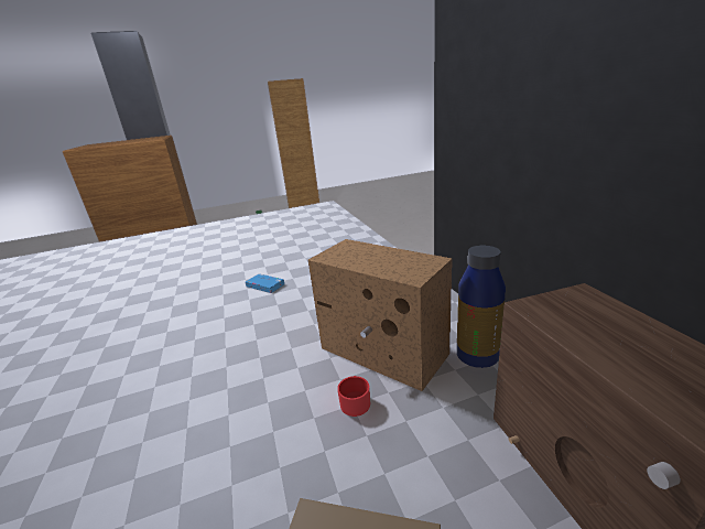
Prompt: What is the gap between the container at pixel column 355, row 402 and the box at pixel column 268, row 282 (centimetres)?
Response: 26.4cm

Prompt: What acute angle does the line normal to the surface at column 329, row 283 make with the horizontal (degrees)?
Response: 0 degrees

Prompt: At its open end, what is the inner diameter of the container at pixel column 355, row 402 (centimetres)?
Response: 2.8cm

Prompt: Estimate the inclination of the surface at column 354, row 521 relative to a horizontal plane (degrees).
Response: 0 degrees

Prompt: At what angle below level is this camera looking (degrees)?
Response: 24 degrees

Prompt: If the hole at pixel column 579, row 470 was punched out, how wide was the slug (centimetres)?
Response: 4.1cm

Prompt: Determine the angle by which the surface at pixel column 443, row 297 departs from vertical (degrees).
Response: 0 degrees

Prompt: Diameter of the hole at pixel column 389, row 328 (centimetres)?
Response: 2.0cm

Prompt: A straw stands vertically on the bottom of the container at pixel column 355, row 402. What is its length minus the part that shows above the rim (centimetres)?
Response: 1.8cm

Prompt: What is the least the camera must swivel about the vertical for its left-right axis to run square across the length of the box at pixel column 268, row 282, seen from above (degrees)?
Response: 56 degrees

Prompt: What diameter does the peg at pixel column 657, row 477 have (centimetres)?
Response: 1.0cm

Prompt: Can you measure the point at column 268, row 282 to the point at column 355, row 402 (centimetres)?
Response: 31.3cm

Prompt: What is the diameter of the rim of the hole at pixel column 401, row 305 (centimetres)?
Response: 1.7cm

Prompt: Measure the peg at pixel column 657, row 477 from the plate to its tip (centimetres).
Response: 0.7cm

